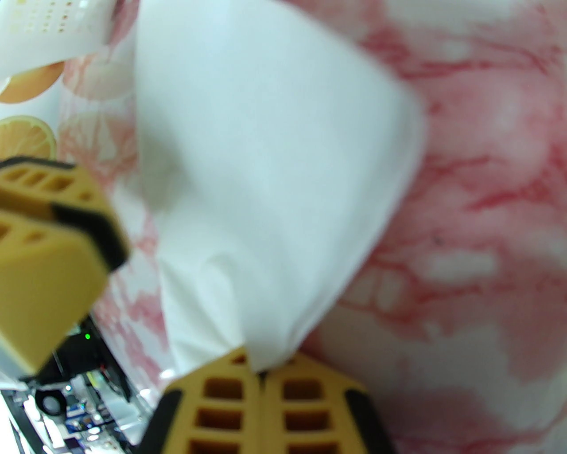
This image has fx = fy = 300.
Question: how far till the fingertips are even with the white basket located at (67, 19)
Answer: About 5.1 inches along the axis.

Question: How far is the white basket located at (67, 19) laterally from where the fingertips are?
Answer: Something like 5.8 inches left.

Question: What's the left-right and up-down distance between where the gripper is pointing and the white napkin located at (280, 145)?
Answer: 0.1 inches right and 2.6 inches up to line up with the white napkin located at (280, 145).

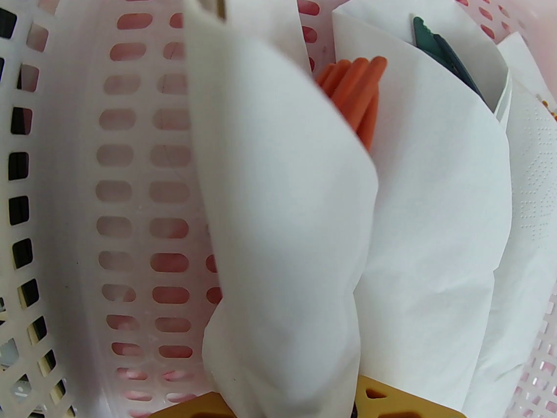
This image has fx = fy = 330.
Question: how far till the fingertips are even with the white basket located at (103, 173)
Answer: About 0.5 inches along the axis.

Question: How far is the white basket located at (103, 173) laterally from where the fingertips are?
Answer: Something like 1.8 inches left.

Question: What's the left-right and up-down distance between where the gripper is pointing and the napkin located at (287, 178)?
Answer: 0.1 inches right and 2.6 inches up to line up with the napkin located at (287, 178).

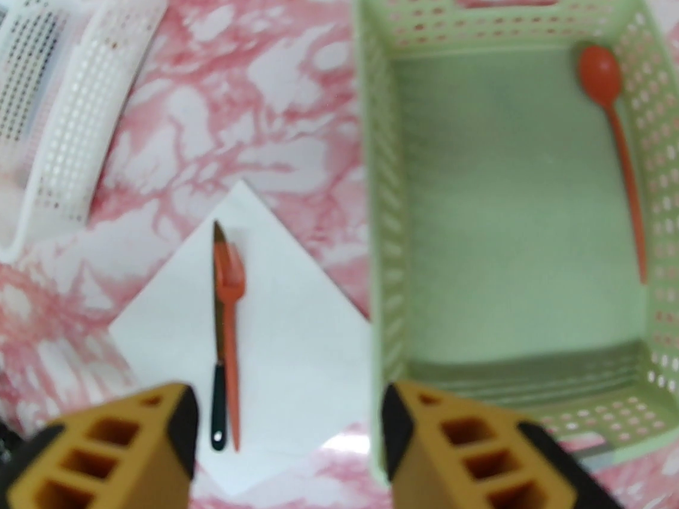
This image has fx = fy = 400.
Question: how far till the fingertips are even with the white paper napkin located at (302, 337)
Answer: About 5.9 inches along the axis.

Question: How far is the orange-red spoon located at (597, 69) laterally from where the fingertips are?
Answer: Something like 8.6 inches right.

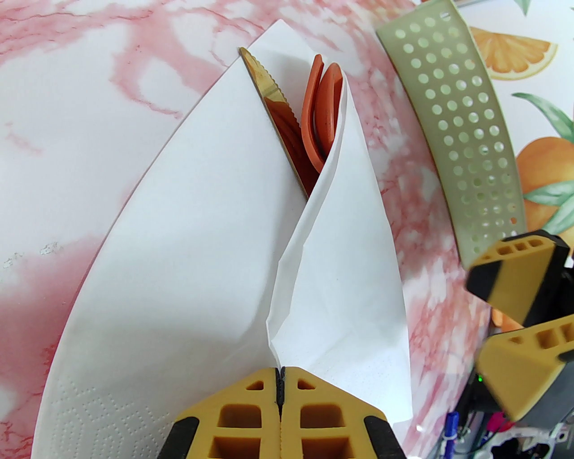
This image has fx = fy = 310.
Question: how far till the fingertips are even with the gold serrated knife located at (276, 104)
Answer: About 2.4 inches along the axis.

